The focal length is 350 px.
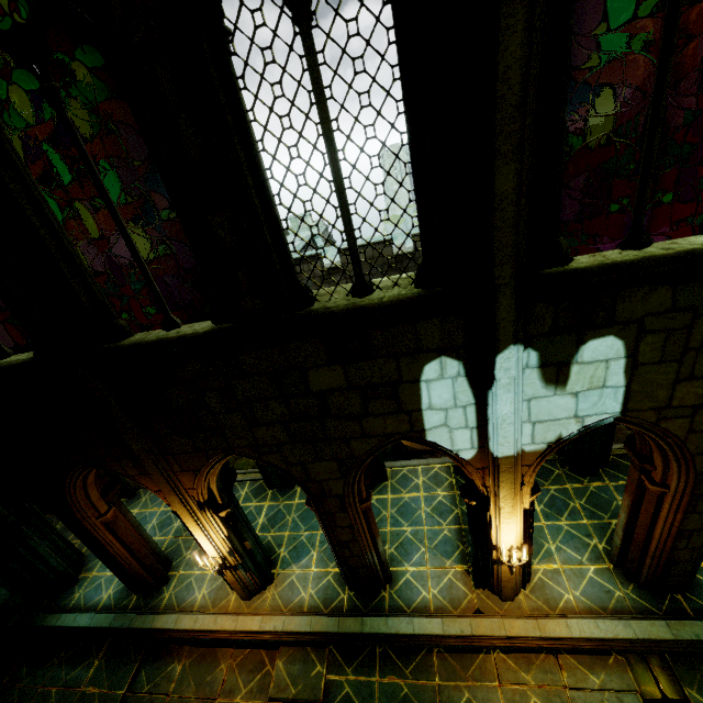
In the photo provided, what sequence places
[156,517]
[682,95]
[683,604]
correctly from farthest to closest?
[682,95] → [156,517] → [683,604]

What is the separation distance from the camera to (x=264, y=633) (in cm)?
776

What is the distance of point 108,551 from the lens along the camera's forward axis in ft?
27.2

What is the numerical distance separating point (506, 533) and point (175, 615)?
800 centimetres

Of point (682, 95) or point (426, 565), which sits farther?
point (682, 95)

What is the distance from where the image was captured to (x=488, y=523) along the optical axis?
6.35m

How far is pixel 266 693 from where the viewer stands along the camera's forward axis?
283 inches

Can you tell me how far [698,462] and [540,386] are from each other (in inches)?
110

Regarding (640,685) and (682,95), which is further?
(682,95)

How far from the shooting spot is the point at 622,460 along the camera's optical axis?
9.50m

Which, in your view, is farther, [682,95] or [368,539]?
[682,95]

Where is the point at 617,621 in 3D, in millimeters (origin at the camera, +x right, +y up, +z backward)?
(4991, -5053, -6586)

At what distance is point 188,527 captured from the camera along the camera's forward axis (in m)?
7.56

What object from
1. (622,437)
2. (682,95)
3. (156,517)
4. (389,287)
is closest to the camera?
(389,287)

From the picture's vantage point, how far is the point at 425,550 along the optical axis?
8609mm

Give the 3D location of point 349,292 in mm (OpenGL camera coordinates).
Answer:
(-22, 776, -4641)

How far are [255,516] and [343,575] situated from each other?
3.83m

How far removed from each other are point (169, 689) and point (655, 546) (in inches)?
401

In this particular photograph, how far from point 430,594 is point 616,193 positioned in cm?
2602

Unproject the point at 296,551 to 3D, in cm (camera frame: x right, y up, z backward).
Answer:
(-147, -532, -934)

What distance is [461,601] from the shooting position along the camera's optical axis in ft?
24.7

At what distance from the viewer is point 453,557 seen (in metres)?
8.34

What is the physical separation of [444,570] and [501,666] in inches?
73.1
